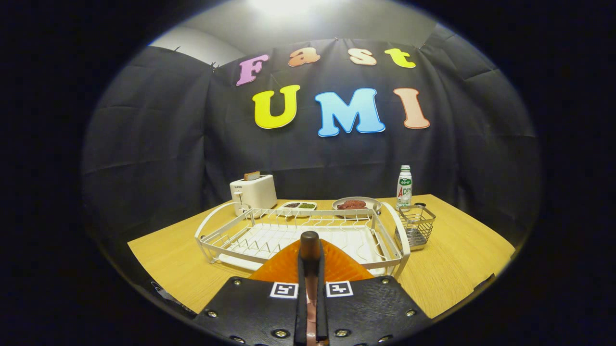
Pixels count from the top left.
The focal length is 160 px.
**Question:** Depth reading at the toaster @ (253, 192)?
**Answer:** 54.8 centimetres.

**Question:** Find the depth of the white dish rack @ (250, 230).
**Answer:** Around 44.3 centimetres.

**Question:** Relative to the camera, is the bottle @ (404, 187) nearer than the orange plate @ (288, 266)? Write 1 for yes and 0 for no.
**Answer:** 0

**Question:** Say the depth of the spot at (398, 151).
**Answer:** About 72.6 centimetres from the camera.

